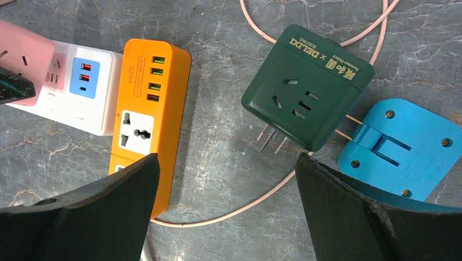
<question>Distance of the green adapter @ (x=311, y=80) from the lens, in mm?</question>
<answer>130 millimetres</answer>
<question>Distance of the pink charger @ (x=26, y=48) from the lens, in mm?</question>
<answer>181 millimetres</answer>
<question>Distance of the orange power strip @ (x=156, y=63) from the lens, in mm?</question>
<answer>191 millimetres</answer>
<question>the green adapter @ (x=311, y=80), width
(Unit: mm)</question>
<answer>55 millimetres</answer>
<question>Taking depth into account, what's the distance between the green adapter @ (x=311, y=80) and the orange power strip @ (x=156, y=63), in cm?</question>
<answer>12.4 centimetres</answer>
